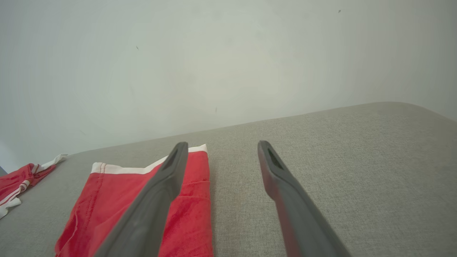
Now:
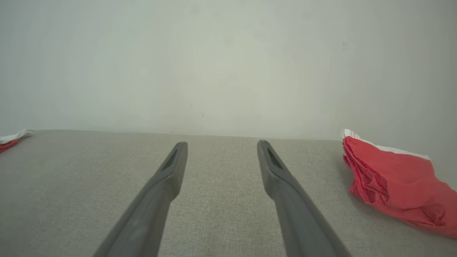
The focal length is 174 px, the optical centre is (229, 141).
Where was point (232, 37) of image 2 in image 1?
[229, 30]
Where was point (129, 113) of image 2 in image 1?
[148, 124]
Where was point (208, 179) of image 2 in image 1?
[234, 159]
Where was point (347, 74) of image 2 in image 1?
[348, 39]
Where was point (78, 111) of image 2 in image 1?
[101, 132]
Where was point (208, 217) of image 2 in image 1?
[242, 188]
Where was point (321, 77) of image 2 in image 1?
[324, 48]
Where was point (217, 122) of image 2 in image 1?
[230, 115]
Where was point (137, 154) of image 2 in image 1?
[165, 153]
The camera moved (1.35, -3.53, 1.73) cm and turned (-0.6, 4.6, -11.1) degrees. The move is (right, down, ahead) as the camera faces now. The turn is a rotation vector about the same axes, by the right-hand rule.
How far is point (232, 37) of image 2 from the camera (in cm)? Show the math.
Match in image 1: (229, 30)
Lens distortion: small
Without the rotation = (229, 30) rotated by (0.6, -4.6, 11.1) degrees = (237, 28)
Parallax in y = 28 - 37 = -9 px, too small to triangulate
Depth: about 47.0 cm
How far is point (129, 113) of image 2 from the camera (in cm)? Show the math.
Match in image 1: (148, 124)
Lens distortion: small
Without the rotation = (148, 124) rotated by (0.6, -4.6, 11.1) degrees = (136, 104)
Parallax in y = 104 - 113 = -9 px, too small to triangulate
Depth: about 61.6 cm
